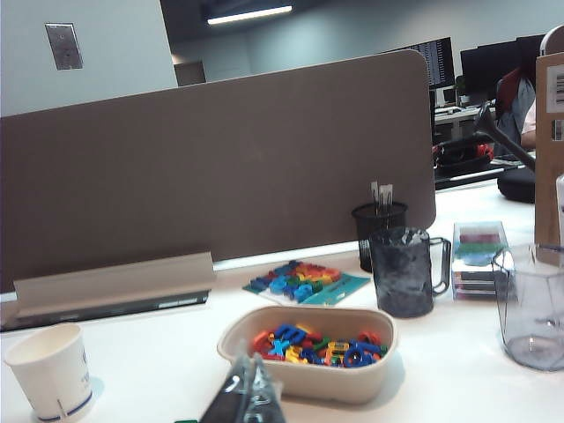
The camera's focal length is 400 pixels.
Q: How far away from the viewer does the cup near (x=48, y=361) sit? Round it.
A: Estimated at 15 inches.
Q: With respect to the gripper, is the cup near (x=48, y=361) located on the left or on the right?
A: Hmm, left.
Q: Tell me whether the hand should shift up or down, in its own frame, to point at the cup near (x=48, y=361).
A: Move down.
